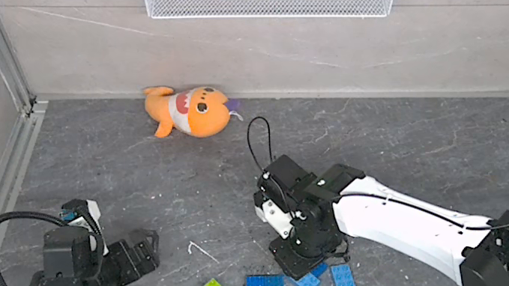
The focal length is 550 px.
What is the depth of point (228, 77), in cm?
123.0
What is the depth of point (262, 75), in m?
1.224
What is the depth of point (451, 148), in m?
1.149
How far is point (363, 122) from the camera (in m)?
1.192
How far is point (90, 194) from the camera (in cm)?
107.8
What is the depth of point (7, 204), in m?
1.080
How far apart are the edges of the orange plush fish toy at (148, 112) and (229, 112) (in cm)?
17.9
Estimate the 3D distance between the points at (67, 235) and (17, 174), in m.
0.505
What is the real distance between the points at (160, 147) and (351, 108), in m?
0.427
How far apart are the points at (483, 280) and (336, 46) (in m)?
0.747
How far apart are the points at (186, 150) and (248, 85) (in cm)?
22.5
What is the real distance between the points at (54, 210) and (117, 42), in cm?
37.0
